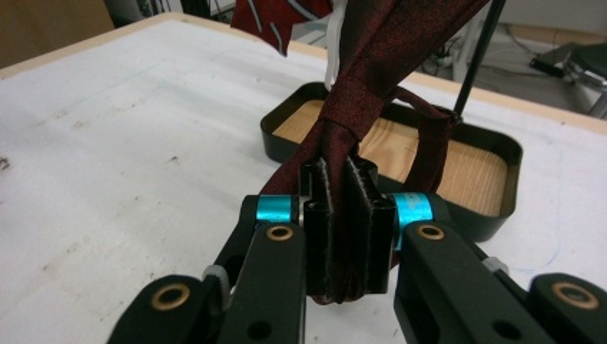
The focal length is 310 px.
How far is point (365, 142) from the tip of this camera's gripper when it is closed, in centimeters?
17.6

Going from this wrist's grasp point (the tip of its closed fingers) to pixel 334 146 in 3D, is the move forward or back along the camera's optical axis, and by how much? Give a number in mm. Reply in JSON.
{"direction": "back", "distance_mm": 25}

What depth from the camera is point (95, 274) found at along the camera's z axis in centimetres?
20.0

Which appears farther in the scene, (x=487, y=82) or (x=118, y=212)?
(x=487, y=82)

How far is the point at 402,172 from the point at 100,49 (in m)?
0.47

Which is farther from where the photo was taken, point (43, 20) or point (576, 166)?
point (43, 20)

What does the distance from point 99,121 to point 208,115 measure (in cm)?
11.3

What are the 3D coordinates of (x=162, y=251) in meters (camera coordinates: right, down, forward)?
(-0.096, 0.055, 0.212)

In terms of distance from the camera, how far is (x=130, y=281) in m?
0.20

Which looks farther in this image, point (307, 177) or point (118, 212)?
point (118, 212)

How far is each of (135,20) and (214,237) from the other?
2139 millimetres

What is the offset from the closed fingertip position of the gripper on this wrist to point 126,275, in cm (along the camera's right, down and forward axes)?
(-12.3, 6.1, 8.7)

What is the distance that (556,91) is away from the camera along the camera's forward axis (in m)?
1.59

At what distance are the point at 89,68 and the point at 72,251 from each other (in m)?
0.30

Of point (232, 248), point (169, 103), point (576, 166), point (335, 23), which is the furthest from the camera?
point (169, 103)

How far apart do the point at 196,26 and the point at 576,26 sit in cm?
174.9

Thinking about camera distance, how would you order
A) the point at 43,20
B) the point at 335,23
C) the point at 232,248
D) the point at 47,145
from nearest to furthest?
the point at 232,248 < the point at 335,23 < the point at 47,145 < the point at 43,20

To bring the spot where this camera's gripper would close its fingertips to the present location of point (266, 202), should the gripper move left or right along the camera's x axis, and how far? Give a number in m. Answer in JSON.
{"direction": "left", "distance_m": 0.018}

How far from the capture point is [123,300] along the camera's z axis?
0.19 m

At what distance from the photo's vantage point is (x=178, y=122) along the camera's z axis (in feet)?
1.05

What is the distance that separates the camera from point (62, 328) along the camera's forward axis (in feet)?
0.58

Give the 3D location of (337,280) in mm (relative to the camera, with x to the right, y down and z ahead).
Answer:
(10, 31, 88)

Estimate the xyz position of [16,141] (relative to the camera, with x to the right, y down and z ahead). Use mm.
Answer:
(-278, -29, 300)

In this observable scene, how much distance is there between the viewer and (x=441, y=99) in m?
0.35

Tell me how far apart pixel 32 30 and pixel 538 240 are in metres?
1.96

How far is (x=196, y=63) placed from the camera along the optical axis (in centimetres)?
41.8

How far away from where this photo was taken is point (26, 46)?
1412 millimetres
